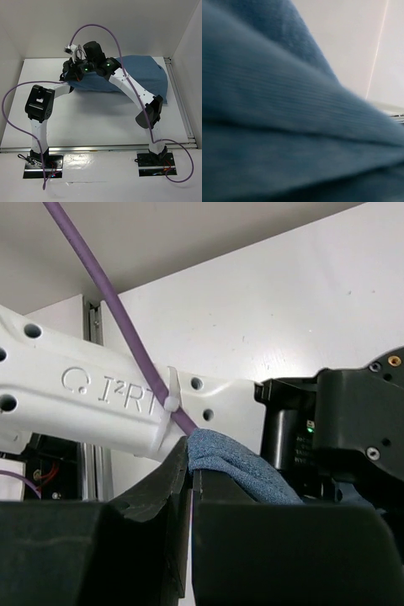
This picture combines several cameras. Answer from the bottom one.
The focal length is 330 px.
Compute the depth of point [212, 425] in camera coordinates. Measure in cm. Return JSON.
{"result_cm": 18.4}
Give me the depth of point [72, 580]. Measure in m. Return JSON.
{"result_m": 0.029}
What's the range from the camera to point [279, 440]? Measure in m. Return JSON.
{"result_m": 0.194}
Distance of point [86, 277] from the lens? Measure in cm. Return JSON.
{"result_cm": 60.6}
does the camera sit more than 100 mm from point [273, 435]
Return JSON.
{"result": true}
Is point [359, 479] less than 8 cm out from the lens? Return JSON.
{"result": false}
